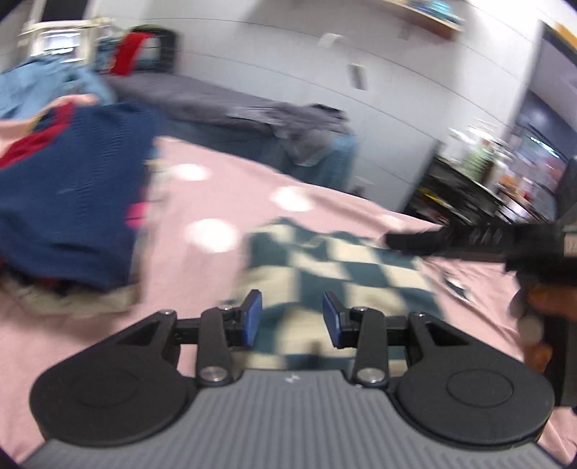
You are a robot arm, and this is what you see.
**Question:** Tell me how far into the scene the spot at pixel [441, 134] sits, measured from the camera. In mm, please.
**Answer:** 1200 mm

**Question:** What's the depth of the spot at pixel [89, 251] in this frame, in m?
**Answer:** 0.160 m

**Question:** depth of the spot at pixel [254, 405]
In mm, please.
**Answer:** 50 mm

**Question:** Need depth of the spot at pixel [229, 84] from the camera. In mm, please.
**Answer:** 1575 mm

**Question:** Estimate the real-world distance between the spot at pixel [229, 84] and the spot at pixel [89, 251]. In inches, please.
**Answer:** 69.0 in

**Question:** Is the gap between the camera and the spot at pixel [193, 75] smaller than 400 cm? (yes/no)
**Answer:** yes

